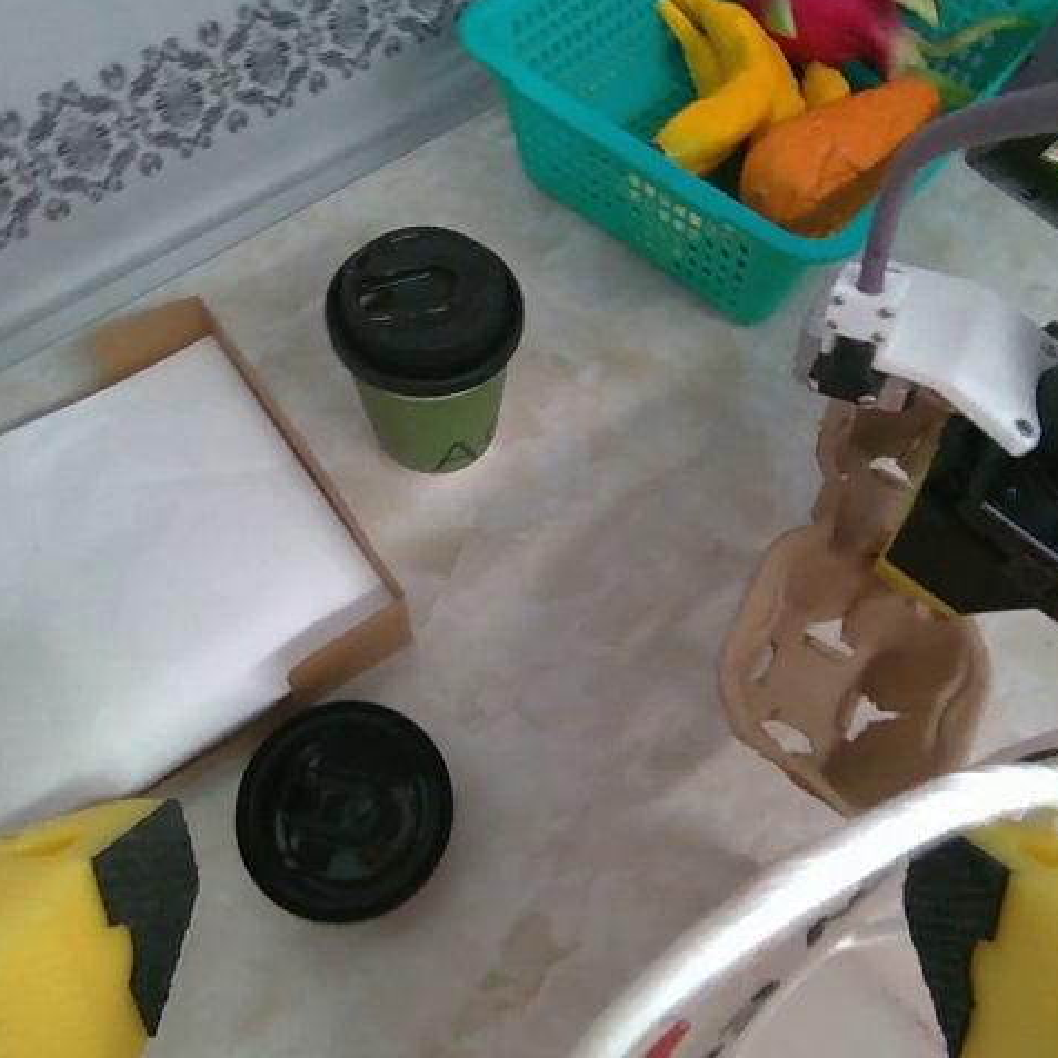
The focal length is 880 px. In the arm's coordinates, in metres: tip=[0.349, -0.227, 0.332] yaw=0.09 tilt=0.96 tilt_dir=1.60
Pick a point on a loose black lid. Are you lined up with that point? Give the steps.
Loose black lid: pixel (343, 807)
Spot straight below the gripper: (490, 971)
Error right in the picture ≈ -0.067 m
Error up in the picture ≈ 0.062 m
Picture right, in the arm's axes = (cos(yaw), sin(yaw)) = (cos(0.09), sin(0.09)) = (0.996, 0.090)
Picture up, in the arm's axes = (-sin(yaw), cos(yaw)) = (-0.090, 0.996)
Move = error right × picture right + error up × picture up = -0.067 × (0.996, 0.090) + 0.062 × (-0.090, 0.996) = (-0.072, 0.056) m
Goal = tip + move = (0.349, -0.227) + (-0.072, 0.056) = (0.277, -0.171) m
Length of the move = √((-0.072)² + 0.056²) = 0.091 m
Lined up (within 0.02 m)? 0.091 ≥ 0.02, so no
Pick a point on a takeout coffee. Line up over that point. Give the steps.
Takeout coffee: pixel (425, 347)
Spot straight below the gripper: (490, 971)
Error right in the picture ≈ -0.038 m
Error up in the picture ≈ 0.228 m
Picture right, in the arm's axes = (cos(yaw), sin(yaw)) = (cos(0.09), sin(0.09)) = (0.996, 0.090)
Picture up, in the arm's axes = (-sin(yaw), cos(yaw)) = (-0.090, 0.996)
Move = error right × picture right + error up × picture up = -0.038 × (0.996, 0.090) + 0.228 × (-0.090, 0.996) = (-0.058, 0.224) m
Goal = tip + move = (0.349, -0.227) + (-0.058, 0.224) = (0.291, -0.003) m
Length of the move = √((-0.058)² + 0.224²) = 0.231 m
Lined up before moving (within 0.02 m)? 0.231 ≥ 0.02, so no
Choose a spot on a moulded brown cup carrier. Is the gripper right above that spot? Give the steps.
Moulded brown cup carrier: pixel (859, 681)
Spot straight below the gripper: (490, 971)
Error right in the picture ≈ 0.146 m
Error up in the picture ≈ 0.105 m
Picture right, in the arm's axes = (cos(yaw), sin(yaw)) = (cos(0.09), sin(0.09)) = (0.996, 0.090)
Picture up, in the arm's axes = (-sin(yaw), cos(yaw)) = (-0.090, 0.996)
Move = error right × picture right + error up × picture up = 0.146 × (0.996, 0.090) + 0.105 × (-0.090, 0.996) = (0.136, 0.118) m
Goal = tip + move = (0.349, -0.227) + (0.136, 0.118) = (0.485, -0.109) m
Length of the move = √(0.136² + 0.118²) = 0.180 m
Lined up (within 0.02 m)? 0.180 ≥ 0.02, so no
